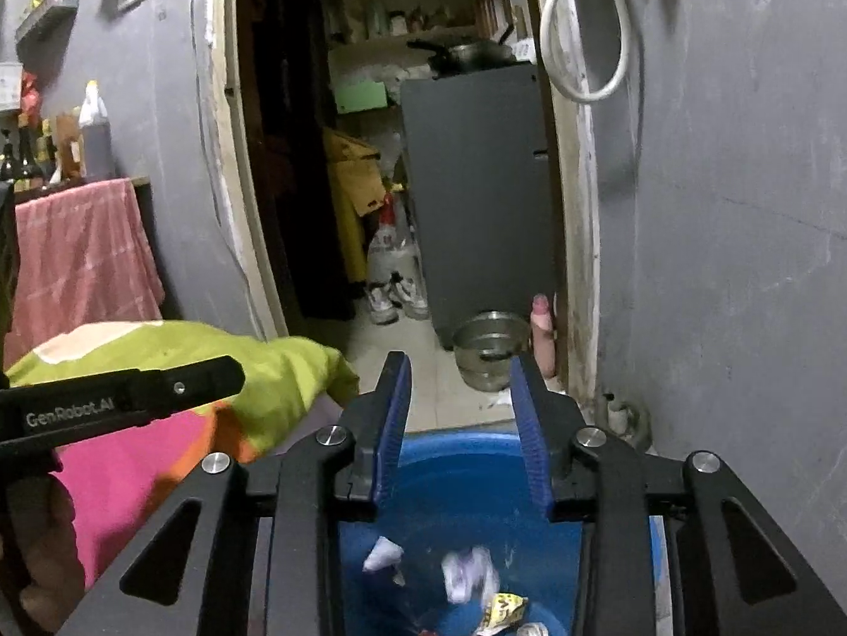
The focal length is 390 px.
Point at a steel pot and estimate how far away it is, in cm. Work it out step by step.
Position in the image: (490, 346)
Edge pixels: (468, 385), (506, 313)
Size in pixels = √((506 - 468)² + (385 - 313)²) = 81 px
Physical size ≈ 22.9 cm
Distance = focal length · physical size / size in pixels = 390 · 22.9 / 81 = 110.3 cm
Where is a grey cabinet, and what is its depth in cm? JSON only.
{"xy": [483, 193], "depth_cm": 109.3}
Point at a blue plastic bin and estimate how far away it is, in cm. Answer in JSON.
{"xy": [458, 461], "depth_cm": 32.5}
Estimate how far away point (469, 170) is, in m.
1.070
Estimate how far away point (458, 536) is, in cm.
34.3
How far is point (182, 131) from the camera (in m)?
0.649
